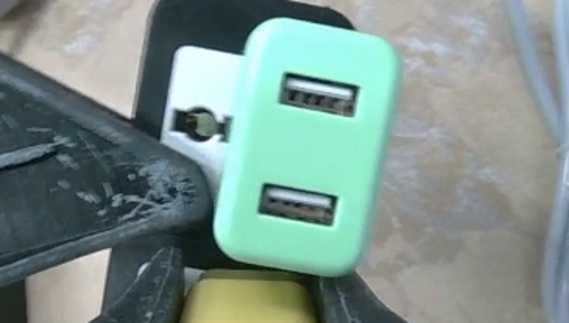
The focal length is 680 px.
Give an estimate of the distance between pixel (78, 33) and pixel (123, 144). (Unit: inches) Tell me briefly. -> Around 10.1 inches, point to point.
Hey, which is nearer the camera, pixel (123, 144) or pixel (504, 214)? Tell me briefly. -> Pixel (123, 144), it seems.
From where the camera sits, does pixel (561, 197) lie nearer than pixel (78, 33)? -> Yes.
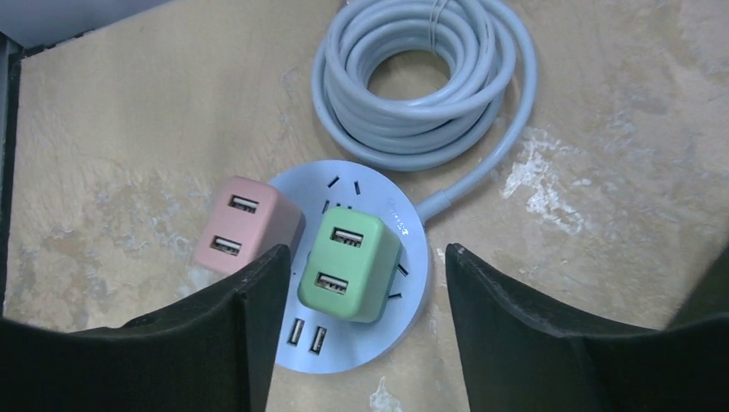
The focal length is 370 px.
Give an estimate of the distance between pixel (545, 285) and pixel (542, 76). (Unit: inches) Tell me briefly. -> Around 4.8 inches, point to point.
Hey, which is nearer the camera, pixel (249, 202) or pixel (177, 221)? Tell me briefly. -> Pixel (249, 202), it seems.
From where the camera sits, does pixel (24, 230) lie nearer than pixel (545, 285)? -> No.
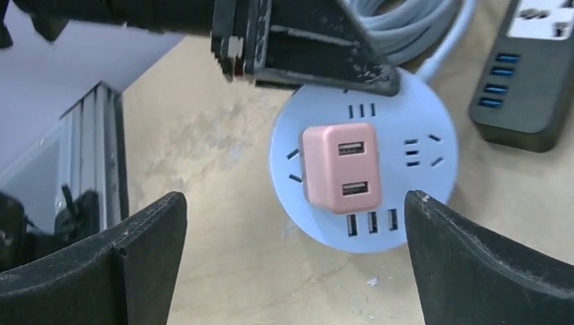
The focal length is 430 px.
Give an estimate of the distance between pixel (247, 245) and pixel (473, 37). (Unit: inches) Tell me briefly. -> Around 9.7 inches, point to point.
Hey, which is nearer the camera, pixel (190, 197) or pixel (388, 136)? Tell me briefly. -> Pixel (388, 136), it seems.
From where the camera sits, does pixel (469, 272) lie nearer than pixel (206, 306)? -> Yes.
